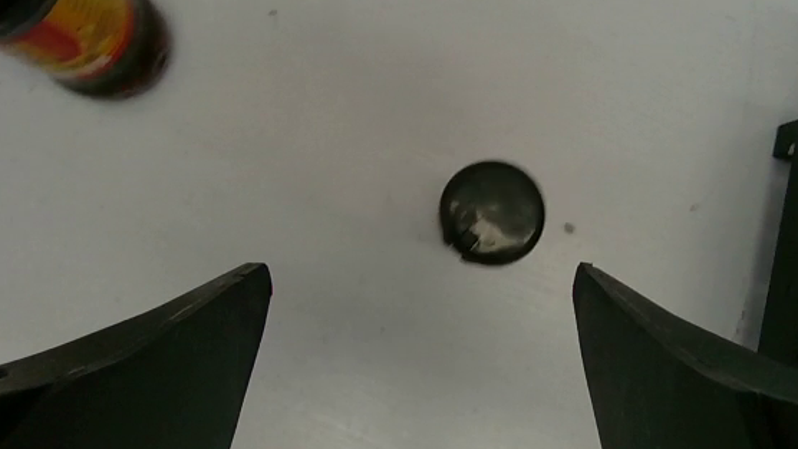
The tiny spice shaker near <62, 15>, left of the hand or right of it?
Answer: Left, that's it.
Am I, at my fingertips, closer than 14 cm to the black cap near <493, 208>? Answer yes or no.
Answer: yes
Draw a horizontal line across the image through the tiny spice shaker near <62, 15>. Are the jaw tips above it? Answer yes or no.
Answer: No.
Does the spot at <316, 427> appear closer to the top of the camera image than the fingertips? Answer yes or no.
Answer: No.
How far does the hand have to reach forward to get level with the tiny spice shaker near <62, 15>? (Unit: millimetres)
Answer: Approx. 124 mm.
